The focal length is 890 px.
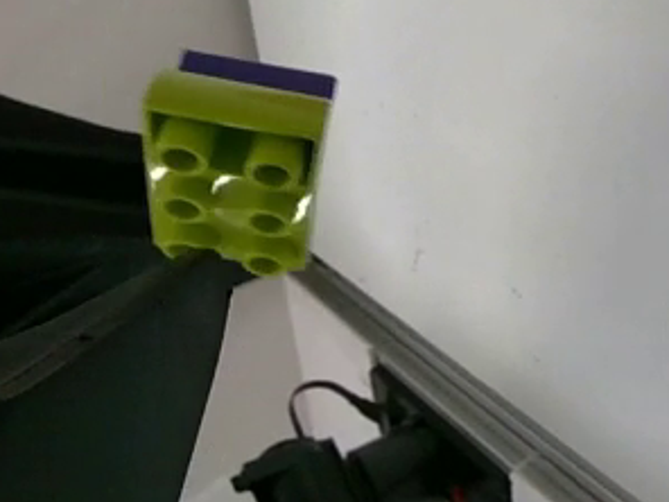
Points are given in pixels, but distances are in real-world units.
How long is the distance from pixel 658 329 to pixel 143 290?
0.319 m

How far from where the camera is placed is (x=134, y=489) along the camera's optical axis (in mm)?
122

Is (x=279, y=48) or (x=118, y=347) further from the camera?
(x=279, y=48)

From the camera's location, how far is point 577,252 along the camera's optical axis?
17.07 inches

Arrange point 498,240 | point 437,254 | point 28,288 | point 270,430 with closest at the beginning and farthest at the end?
1. point 28,288
2. point 498,240
3. point 437,254
4. point 270,430

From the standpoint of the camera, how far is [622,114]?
14.46 inches

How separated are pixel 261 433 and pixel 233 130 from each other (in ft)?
2.699

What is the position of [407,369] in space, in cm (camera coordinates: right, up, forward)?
(5.6, -8.8, 67.6)

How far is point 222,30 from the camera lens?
0.808 metres

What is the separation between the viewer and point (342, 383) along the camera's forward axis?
83.7 cm

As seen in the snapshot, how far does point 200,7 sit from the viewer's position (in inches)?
31.25

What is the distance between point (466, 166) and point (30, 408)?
1.426ft

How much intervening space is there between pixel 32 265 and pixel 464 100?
32.1 cm

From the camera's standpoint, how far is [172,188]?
0.169m

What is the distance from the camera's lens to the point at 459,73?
1.600ft

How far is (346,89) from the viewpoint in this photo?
0.646m

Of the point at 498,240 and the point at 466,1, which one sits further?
the point at 498,240

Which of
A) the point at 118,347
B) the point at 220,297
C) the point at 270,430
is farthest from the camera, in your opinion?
the point at 270,430

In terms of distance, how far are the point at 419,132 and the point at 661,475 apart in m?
0.250

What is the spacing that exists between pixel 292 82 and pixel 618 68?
0.235 m

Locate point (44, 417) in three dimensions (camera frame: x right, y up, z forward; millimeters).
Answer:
(-29, -17, 98)

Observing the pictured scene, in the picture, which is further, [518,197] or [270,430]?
[270,430]

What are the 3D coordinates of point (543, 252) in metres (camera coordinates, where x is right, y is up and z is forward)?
(0.111, -0.001, 0.464)
